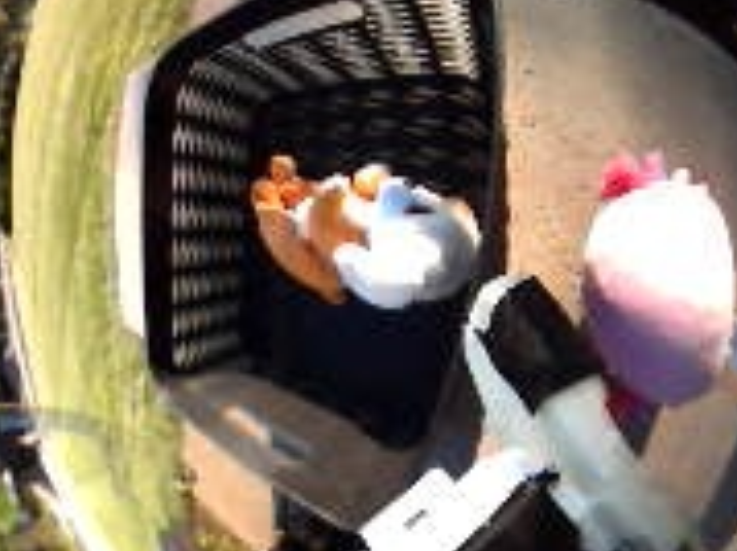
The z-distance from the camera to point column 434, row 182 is 11 in.
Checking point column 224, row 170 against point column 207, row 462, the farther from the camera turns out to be point column 207, row 462.
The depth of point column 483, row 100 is 10 in.
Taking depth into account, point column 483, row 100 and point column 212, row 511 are 91 in apart.
